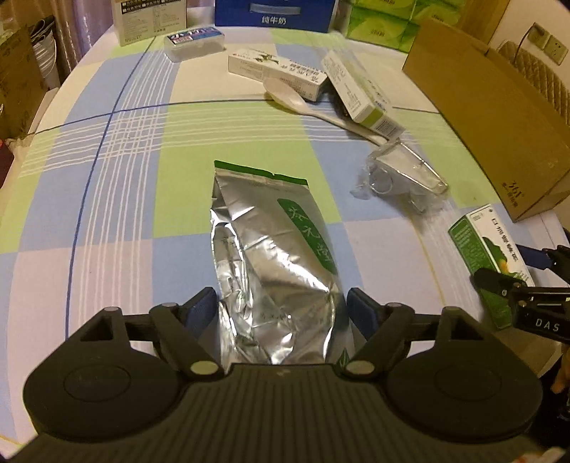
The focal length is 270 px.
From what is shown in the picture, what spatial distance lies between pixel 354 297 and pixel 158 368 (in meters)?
0.099

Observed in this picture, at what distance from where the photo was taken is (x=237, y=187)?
0.156 meters

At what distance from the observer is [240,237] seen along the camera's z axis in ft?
0.449

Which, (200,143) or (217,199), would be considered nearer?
(217,199)

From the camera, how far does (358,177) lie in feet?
0.798

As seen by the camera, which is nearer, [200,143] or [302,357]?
[302,357]

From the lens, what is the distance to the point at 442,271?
202 millimetres

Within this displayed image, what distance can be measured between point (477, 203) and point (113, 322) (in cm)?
35.0

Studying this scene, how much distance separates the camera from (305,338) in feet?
0.377

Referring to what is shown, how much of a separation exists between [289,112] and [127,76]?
246 mm

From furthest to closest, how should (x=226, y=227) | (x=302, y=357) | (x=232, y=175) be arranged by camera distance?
(x=232, y=175) → (x=226, y=227) → (x=302, y=357)

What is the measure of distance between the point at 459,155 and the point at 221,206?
331mm

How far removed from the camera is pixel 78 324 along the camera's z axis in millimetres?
138

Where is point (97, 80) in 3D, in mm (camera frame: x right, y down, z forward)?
(-276, -219, 279)

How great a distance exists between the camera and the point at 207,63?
317 mm

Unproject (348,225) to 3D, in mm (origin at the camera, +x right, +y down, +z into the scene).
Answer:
(54, -2, 213)

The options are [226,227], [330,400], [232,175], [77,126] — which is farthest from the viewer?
[77,126]

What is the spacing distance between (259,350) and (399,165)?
18.3 centimetres

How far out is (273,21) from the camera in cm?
40.6

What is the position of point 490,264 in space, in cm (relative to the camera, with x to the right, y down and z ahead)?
(18.2, 3.2, 18.0)

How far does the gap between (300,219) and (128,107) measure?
0.260 metres

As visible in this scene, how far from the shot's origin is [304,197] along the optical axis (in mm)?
173
